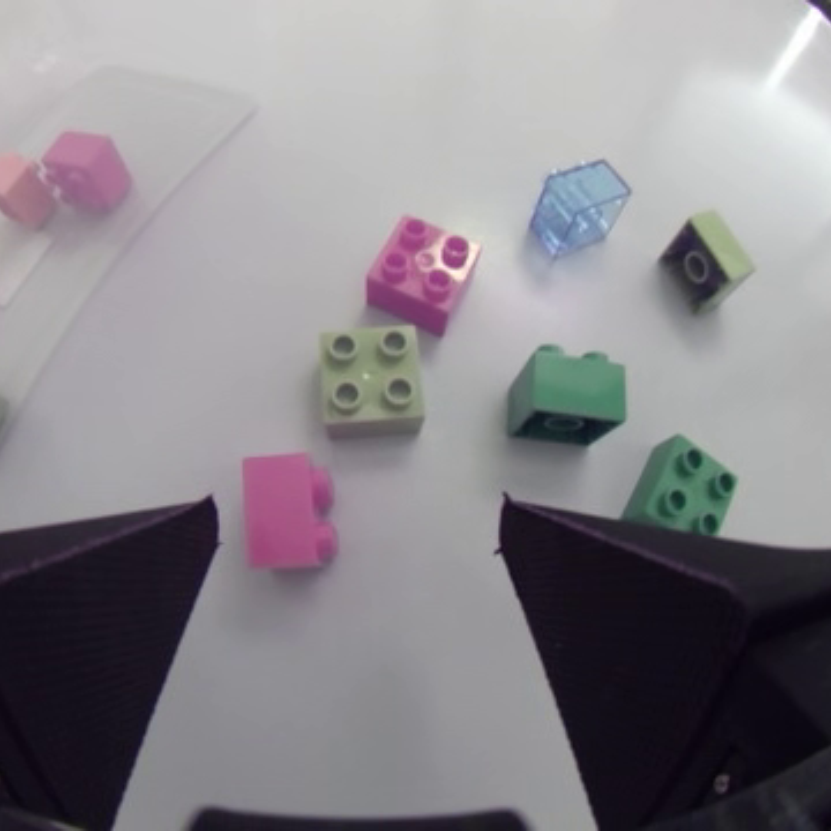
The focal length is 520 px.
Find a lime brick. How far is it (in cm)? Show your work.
Pixel: (370, 356)
Edge pixels: (367, 328), (374, 431)
Apparent span = sqrt((374 - 367)**2 + (431 - 328)**2) = 103 px
Actual span ~ 3.4 cm
Distance from the camera = focal length * actual span / apparent span = 520 * 3.4 / 103 = 17.2 cm
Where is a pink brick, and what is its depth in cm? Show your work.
Pixel: (289, 485)
Edge pixels: (287, 456), (292, 566)
Apparent span = sqrt((292 - 287)**2 + (566 - 456)**2) = 110 px
Actual span ~ 3.1 cm
Distance from the camera = focal length * actual span / apparent span = 520 * 3.1 / 110 = 14.7 cm
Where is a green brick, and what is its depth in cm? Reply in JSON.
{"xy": [566, 395], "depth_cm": 14.7}
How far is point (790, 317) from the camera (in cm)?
19.0
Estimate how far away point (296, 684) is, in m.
0.148
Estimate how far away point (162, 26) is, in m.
0.281
